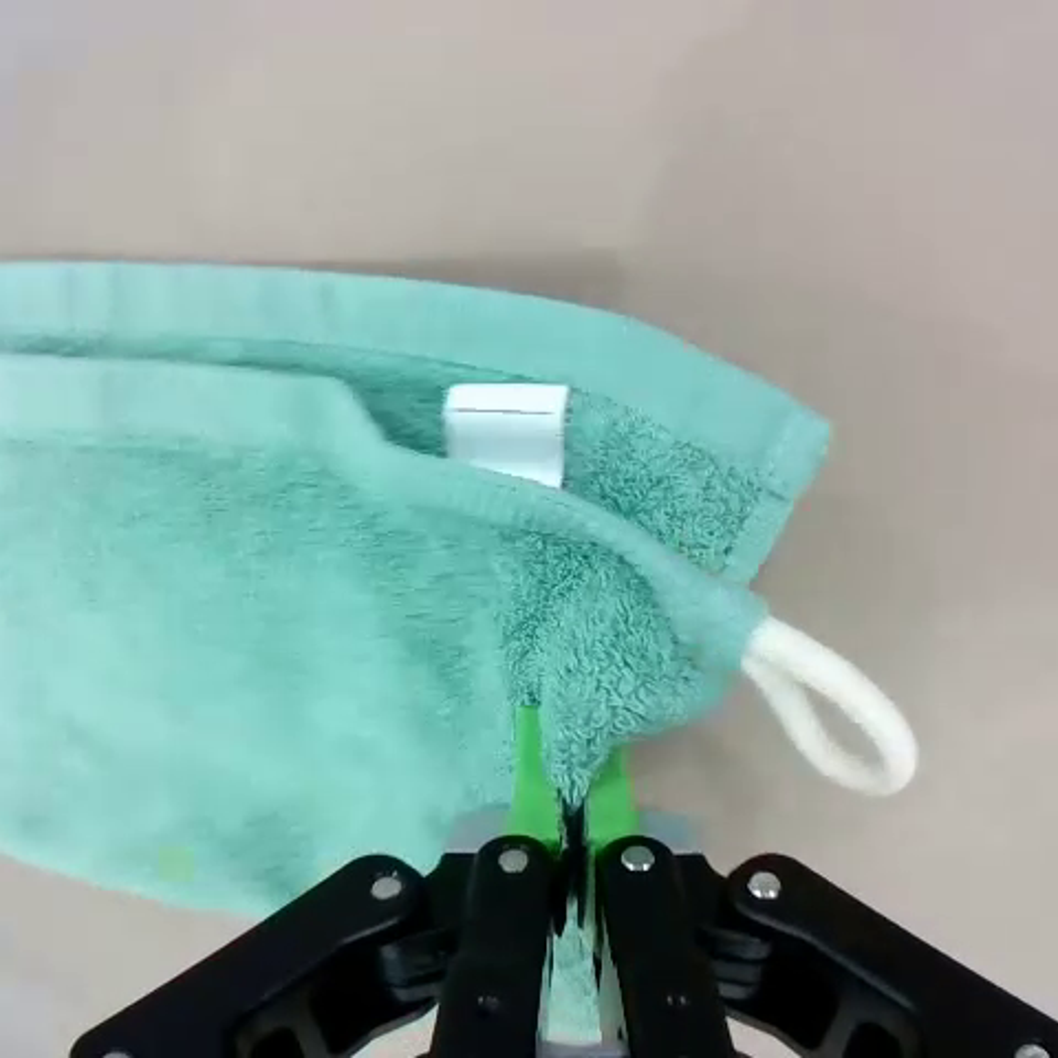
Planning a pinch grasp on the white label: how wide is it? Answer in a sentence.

That'd be about 0.024 m.

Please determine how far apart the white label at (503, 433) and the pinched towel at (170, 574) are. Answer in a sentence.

It's about 0.087 m.

